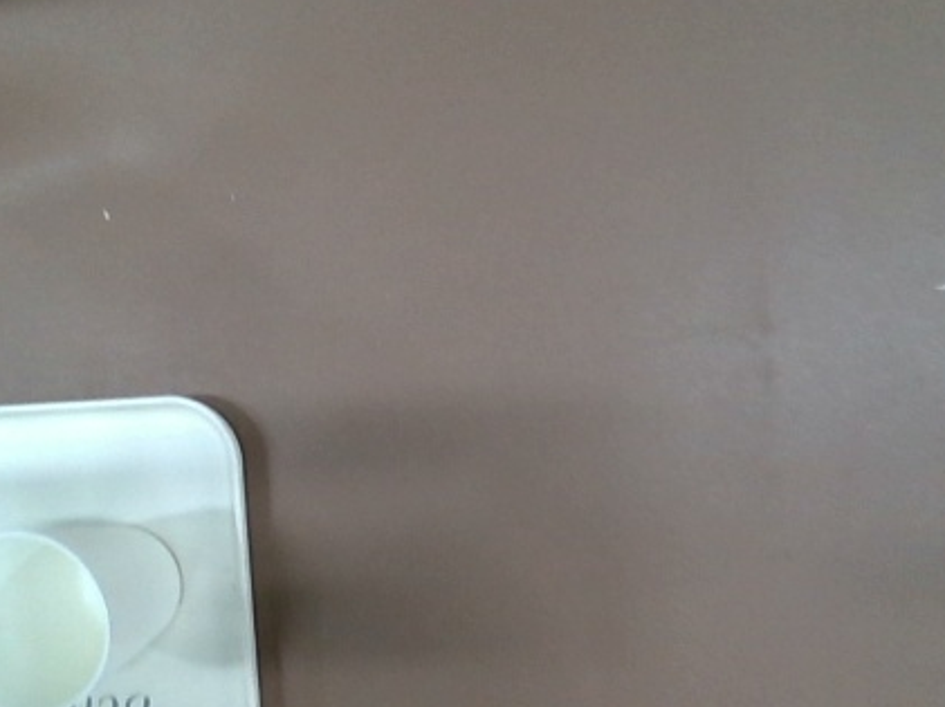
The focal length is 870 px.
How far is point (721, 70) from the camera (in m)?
0.372
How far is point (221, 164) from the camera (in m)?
0.407
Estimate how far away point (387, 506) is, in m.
0.408
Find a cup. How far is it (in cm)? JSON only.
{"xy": [43, 611], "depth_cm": 36.6}
